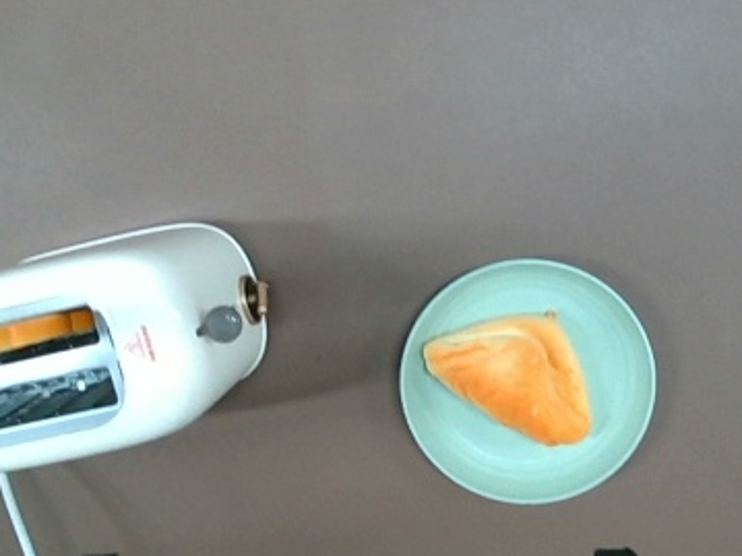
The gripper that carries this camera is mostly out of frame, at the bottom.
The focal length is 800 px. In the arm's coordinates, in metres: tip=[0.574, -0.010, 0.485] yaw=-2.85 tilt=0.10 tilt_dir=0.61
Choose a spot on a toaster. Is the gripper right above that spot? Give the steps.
Toaster: at (67, 354)
Where the gripper would land: (468, 238)
Offset right in the picture ≈ -0.254 m
Offset up in the picture ≈ -0.054 m
Picture right, in the arm's axes = (cos(yaw), sin(yaw)) = (cos(-2.85), sin(-2.85)) = (-0.958, -0.287)
Picture up, in the arm's axes = (-sin(yaw), cos(yaw)) = (0.287, -0.958)
Move = offset right * picture right + offset up * picture up = -0.254 * (-0.958, -0.287) + (-0.054) * (0.287, -0.958) = (0.228, 0.125) m
Goal = tip + move = (0.574, -0.010) + (0.228, 0.125) = (0.802, 0.115) m
Distance to move = sqrt(0.228^2 + 0.125^2) = 0.260 m
Lined up (within 0.02 m)? 0.260 >= 0.02, so no
